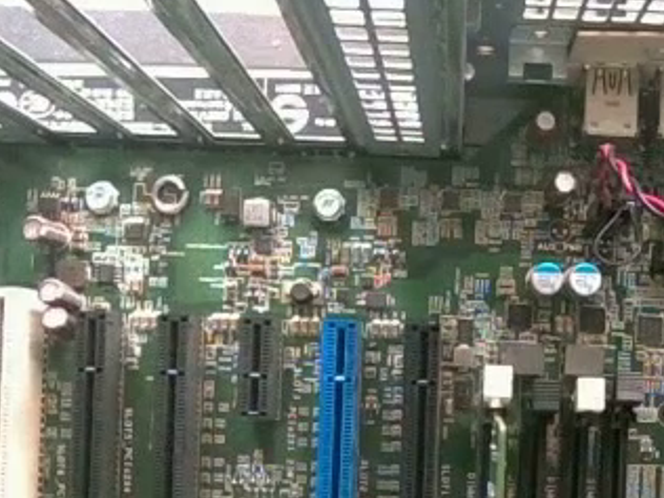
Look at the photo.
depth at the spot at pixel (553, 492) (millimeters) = 201
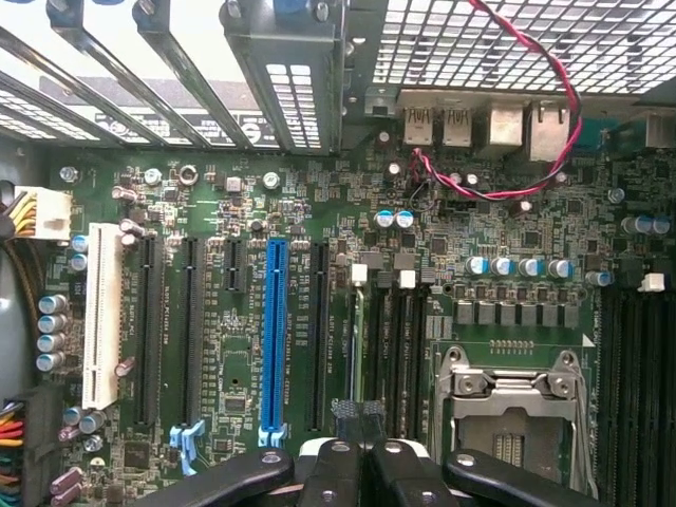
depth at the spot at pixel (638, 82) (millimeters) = 161
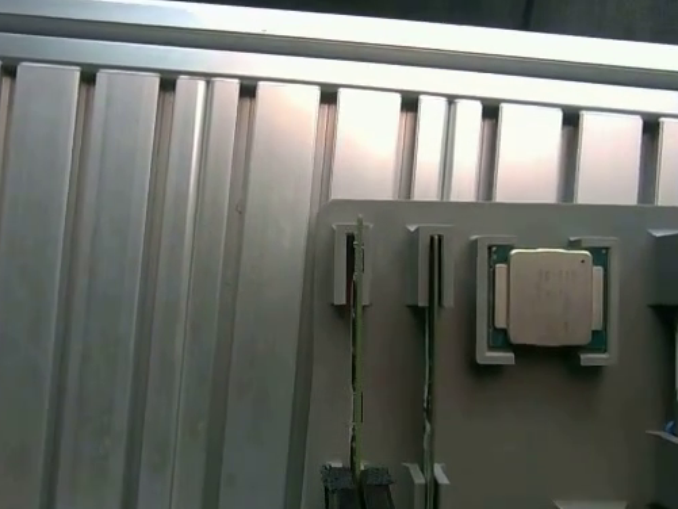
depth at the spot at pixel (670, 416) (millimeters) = 248
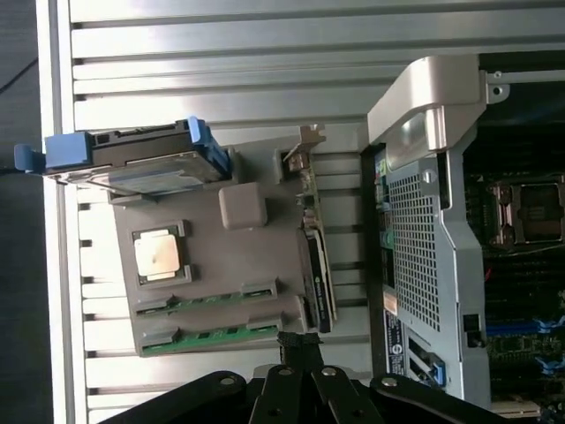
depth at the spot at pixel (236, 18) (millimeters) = 383
